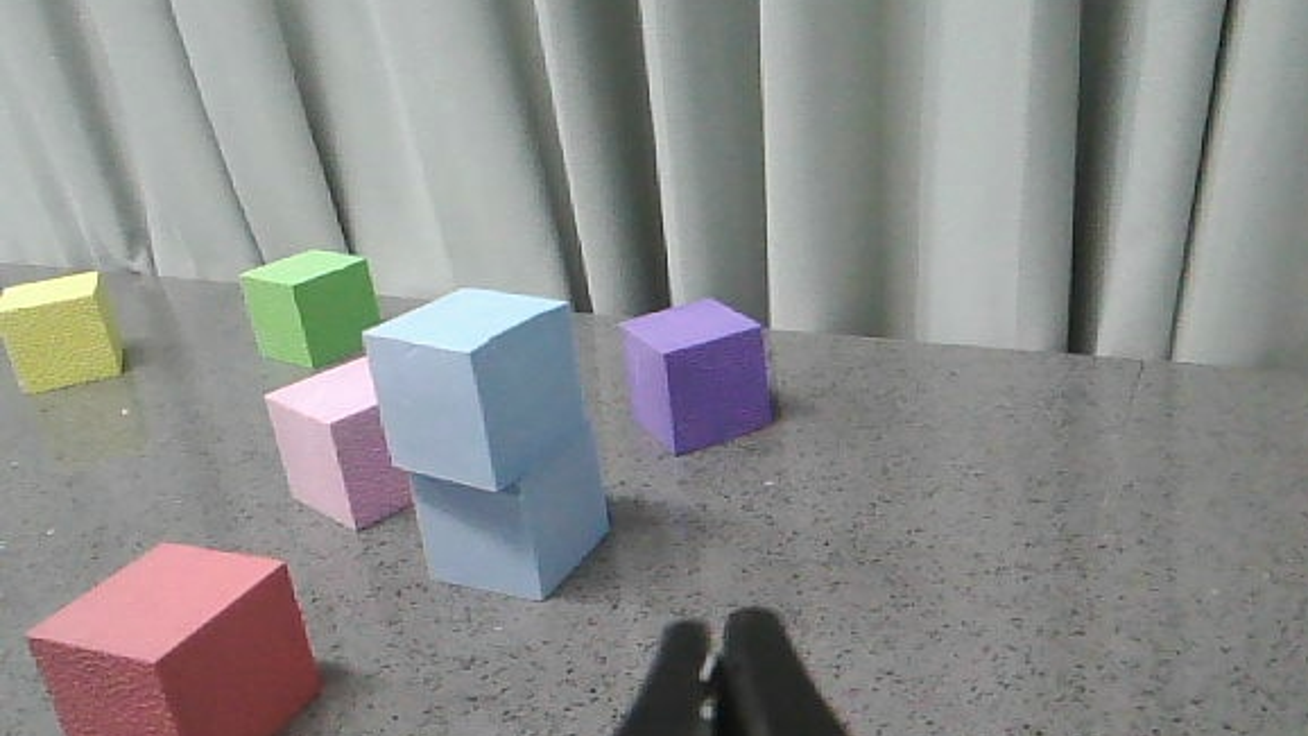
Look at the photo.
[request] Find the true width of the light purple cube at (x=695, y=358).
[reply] 7.5 centimeters
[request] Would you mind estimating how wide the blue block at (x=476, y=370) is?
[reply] 8.3 centimeters
